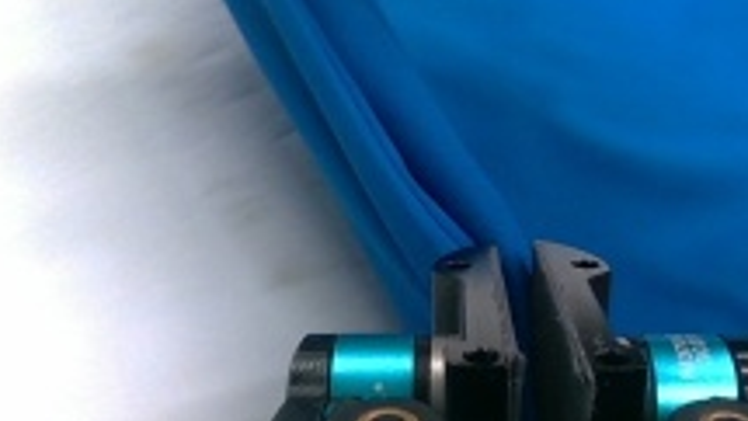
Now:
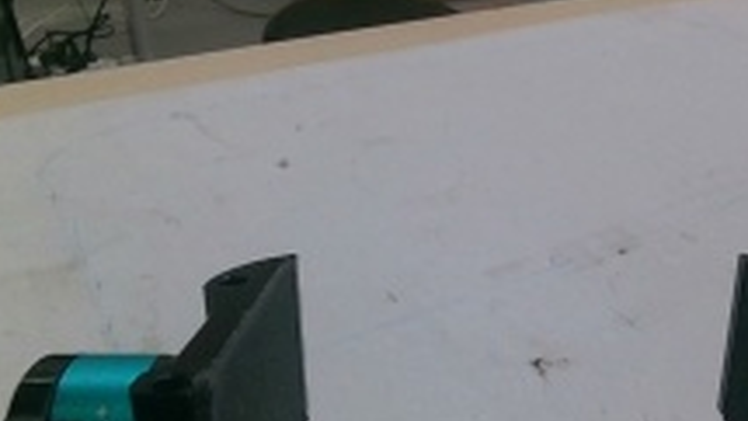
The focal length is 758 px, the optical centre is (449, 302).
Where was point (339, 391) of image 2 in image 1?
out of view
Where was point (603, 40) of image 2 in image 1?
out of view
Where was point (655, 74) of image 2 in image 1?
out of view
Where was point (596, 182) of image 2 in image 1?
out of view
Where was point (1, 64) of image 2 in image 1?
out of view
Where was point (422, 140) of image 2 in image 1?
out of view
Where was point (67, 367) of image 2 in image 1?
on the gripper
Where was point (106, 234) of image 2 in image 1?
out of view
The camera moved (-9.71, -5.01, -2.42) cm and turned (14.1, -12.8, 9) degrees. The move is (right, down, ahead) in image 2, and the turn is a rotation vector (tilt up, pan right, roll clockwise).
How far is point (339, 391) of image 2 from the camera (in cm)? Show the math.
Same point in image 1: out of view, so can't triangulate
Estimated depth ≈ 23.4 cm
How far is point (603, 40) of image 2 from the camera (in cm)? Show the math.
Same point in image 1: out of view, so can't triangulate
Estimated depth ≈ 46.7 cm
